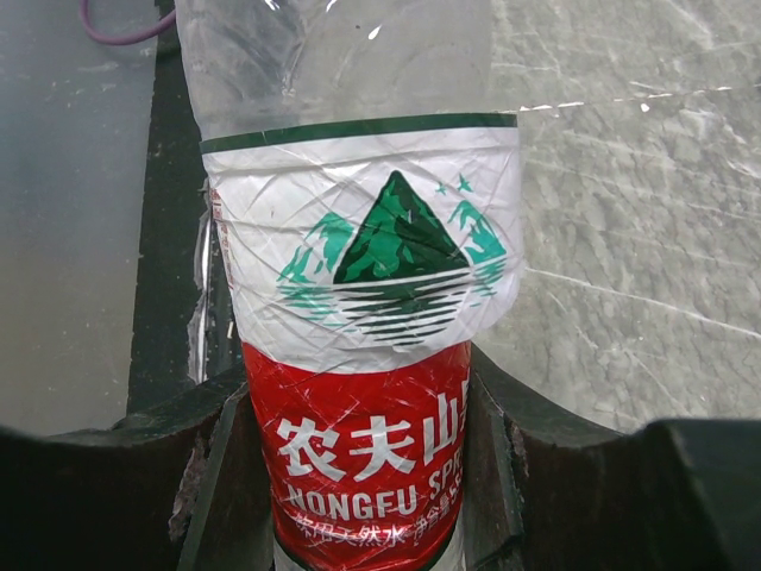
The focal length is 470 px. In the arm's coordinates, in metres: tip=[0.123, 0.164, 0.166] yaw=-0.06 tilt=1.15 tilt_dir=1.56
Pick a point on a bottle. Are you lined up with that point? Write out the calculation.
Bottle: at (363, 171)
Going straight down, the gripper lands at: (372, 341)
Error right in the image ≈ 0.011 m
Error up in the image ≈ 0.011 m
Image right, in the arm's axes = (cos(yaw), sin(yaw)) = (cos(-0.06), sin(-0.06)) = (0.998, -0.060)
Image up, in the arm's axes = (-sin(yaw), cos(yaw)) = (0.060, 0.998)
Move = error right × image right + error up × image up = 0.011 × (0.998, -0.060) + 0.011 × (0.060, 0.998) = (0.012, 0.010) m
Goal = tip + move = (0.123, 0.164) + (0.012, 0.010) = (0.135, 0.174) m
Length of the move = √(0.012² + 0.010²) = 0.016 m
Lined up (within 0.02 m)? 0.016 < 0.02, so yes
